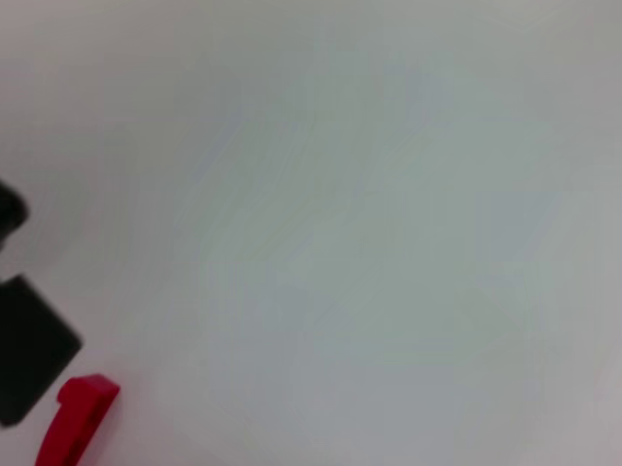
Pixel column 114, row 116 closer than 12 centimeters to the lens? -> No
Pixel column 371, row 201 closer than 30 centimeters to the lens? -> Yes
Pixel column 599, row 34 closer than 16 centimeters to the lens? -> No
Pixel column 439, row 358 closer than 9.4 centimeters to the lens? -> No
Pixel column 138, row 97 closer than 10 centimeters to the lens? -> No
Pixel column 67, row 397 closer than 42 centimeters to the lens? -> Yes
